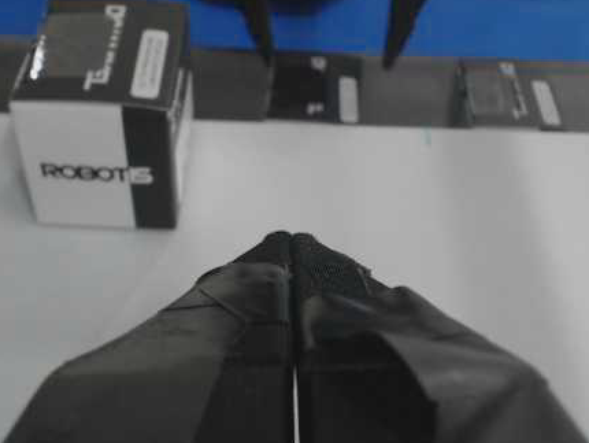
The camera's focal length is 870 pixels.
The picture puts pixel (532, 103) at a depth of 45.2 cm.
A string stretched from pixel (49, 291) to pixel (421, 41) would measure 44.2 cm.
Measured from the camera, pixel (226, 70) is 54.5 cm away.
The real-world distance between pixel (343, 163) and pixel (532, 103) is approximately 15.8 cm.
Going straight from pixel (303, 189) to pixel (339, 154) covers 2.6 cm.
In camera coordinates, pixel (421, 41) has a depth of 66.0 cm.
